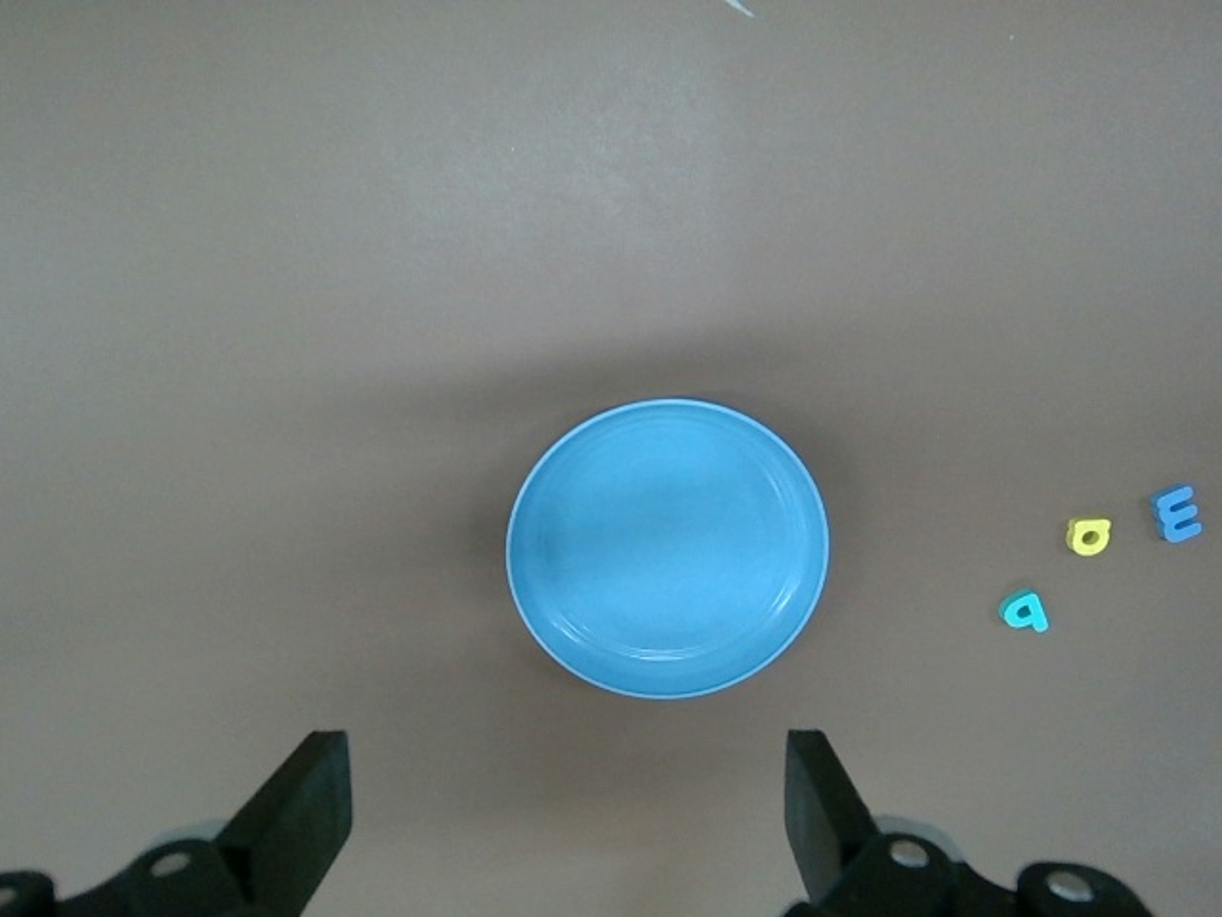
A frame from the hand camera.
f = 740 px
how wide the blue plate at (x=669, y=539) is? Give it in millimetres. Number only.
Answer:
197
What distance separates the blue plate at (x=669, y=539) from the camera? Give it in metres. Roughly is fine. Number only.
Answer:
0.47
